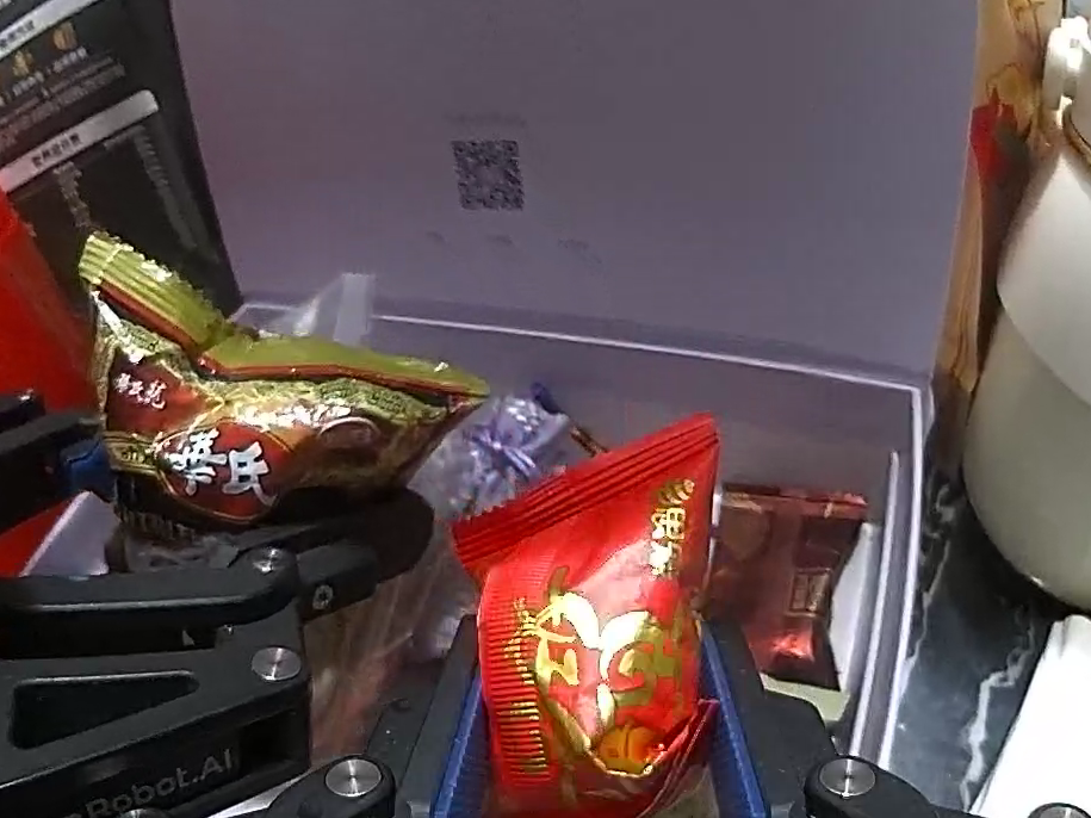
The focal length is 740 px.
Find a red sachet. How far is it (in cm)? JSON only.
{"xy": [592, 566], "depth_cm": 10.3}
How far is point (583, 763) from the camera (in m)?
0.088
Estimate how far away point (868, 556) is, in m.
0.187
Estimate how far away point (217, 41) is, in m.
0.174
